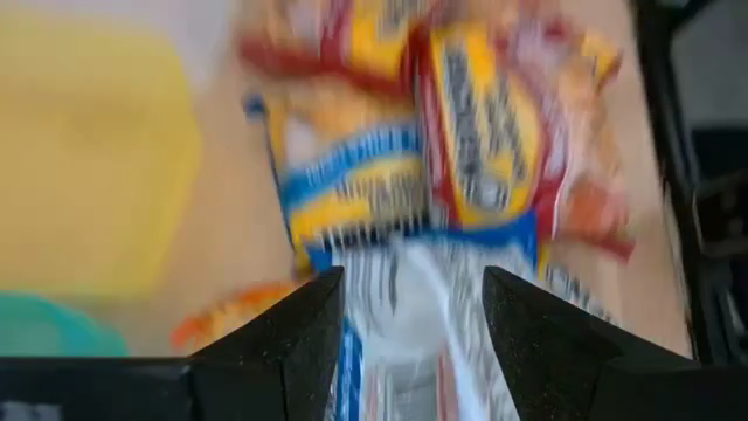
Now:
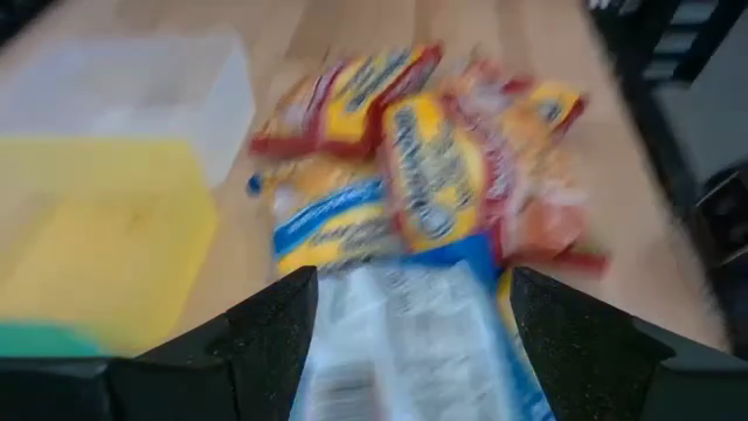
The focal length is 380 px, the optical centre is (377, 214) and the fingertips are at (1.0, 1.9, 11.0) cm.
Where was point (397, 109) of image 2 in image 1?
[444, 44]
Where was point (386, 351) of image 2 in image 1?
[454, 339]
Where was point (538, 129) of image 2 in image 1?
[589, 97]
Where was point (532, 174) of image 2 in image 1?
[584, 151]
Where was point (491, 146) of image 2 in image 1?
[547, 111]
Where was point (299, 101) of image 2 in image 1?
[313, 2]
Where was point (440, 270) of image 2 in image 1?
[491, 251]
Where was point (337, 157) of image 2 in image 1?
[361, 88]
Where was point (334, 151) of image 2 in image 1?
[359, 80]
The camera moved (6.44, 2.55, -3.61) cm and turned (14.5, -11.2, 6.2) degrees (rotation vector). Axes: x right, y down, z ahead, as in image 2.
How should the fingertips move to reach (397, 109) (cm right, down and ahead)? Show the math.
In image 1: (444, 44)
Lens distortion: small
Without the rotation = (444, 44) rotated by (-14.5, 11.2, -6.2) degrees = (502, 135)
Parallax in x = 502 - 397 = 105 px
Pixels from centre = 502 - 377 = 125 px
Depth = (focal length * move right - pixels from centre * move ahead) / parallax = (380 * 6.44 - 125 * (-3.61)) / 105 = (2447.2 - (-451.25)) / 105 = 2898.45 / 105 = 27.6 cm
Right of the camera = (x - centre x) * depth / focal length = (397 - 377) * 27.6 / 380 = 1.5 cm
Down from the camera = (y - centre y) * depth / focal length = (109 - 214) * 27.6 / 380 = -7.6 cm
From the fingertips = (right, down, depth) - fingertips = (1.5, -7.6, 27.6) - (1.0, 1.9, 11.0) = (0.5, -9.5, 16.6) cm
Between the fingers? no
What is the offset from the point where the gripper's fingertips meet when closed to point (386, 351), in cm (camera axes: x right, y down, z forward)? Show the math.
In image 1: (454, 339)
Lens distortion: small
Without the rotation = (454, 339) rotated by (-14.5, 11.2, -6.2) degrees = (574, 456)
Parallax in x = 574 - 386 = 188 px
Pixels from centre = 574 - 377 = 197 px
Depth = (focal length * move right - pixels from centre * move ahead) / parallax = (380 * 6.44 - 197 * (-3.61)) / 188 = (2447.2 - (-711.17)) / 188 = 3158.37 / 188 = 16.8 cm
Right of the camera = (x - centre x) * depth / focal length = (386 - 377) * 16.8 / 380 = 0.4 cm
Down from the camera = (y - centre y) * depth / focal length = (351 - 214) * 16.8 / 380 = 6.1 cm
From the fingertips = (right, down, depth) - fingertips = (0.4, 6.1, 16.8) - (1.0, 1.9, 11.0) = (-0.6, 4.2, 5.8) cm
Between the fingers? no
